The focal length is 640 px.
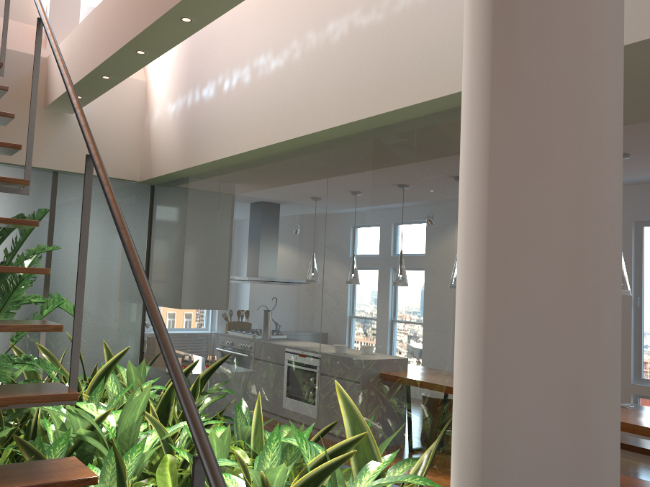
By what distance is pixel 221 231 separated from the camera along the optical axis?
4.22m

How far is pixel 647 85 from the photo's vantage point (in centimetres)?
230

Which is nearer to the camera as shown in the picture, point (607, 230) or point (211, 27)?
point (607, 230)

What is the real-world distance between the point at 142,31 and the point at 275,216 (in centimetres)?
123

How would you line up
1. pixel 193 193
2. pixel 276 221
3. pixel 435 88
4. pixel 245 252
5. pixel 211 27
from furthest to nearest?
pixel 193 193 > pixel 211 27 > pixel 245 252 > pixel 276 221 > pixel 435 88

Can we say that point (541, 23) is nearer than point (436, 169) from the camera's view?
Yes

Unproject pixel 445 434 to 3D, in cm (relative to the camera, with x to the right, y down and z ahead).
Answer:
(48, 76, 257)

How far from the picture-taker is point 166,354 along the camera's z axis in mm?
1277

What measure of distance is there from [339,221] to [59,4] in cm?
311

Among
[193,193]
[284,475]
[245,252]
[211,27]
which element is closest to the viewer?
[284,475]

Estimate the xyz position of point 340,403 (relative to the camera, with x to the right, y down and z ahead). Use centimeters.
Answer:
(6, 57, 230)

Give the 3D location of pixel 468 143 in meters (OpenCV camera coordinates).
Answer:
(0.30, -0.21, 1.33)

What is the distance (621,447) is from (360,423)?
3.69m

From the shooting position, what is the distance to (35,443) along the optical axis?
2.26 metres

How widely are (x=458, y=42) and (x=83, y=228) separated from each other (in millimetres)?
1562

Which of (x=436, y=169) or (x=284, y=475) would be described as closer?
(x=284, y=475)

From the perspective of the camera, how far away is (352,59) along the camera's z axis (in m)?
3.00

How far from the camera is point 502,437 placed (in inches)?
47.7

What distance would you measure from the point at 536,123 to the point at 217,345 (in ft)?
10.6

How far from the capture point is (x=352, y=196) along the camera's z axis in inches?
124

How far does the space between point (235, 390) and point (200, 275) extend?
35.5 inches

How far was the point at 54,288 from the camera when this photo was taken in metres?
4.75

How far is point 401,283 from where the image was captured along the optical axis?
2.83 metres
